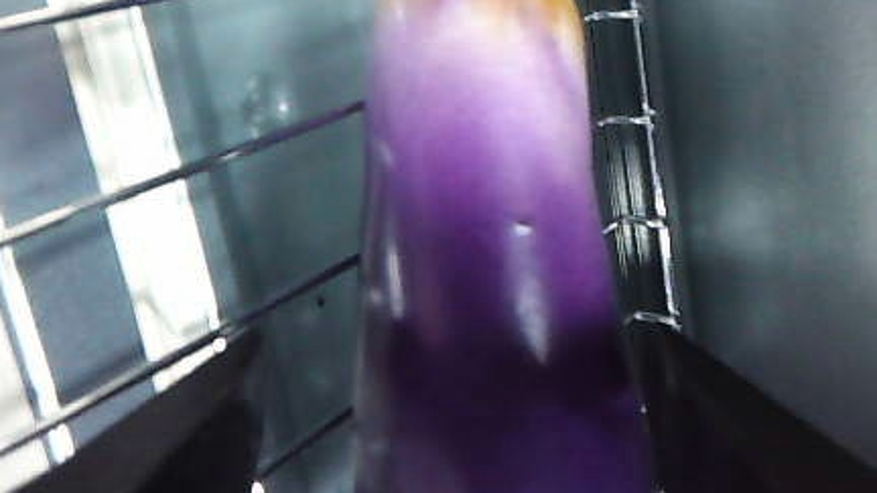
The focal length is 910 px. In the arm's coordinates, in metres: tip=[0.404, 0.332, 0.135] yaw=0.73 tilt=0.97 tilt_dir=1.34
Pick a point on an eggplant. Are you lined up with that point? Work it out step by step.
Eggplant: at (480, 264)
Going straight down, the gripper lands at: (461, 356)
Gap right in the image ≈ -0.013 m, ignoring height (the point only appears right of the landing spot because of the viewpoint)
Gap up in the image ≈ 0.013 m
Image right, in the arm's axes = (cos(yaw), sin(yaw)) = (cos(0.73), sin(0.73)) = (0.745, 0.667)
Image up, in the arm's axes = (-sin(yaw), cos(yaw)) = (-0.667, 0.745)
Move = gap right * image right + gap up * image up = -0.013 * (0.745, 0.667) + 0.013 * (-0.667, 0.745) = (-0.018, 0.001) m
New position = tip + move = (0.404, 0.332) + (-0.018, 0.001) = (0.386, 0.333) m
Distance to move = sqrt((-0.018)^2 + 0.001^2) = 0.018 m
Lined up (within 0.02 m)? 0.018 < 0.02, so yes
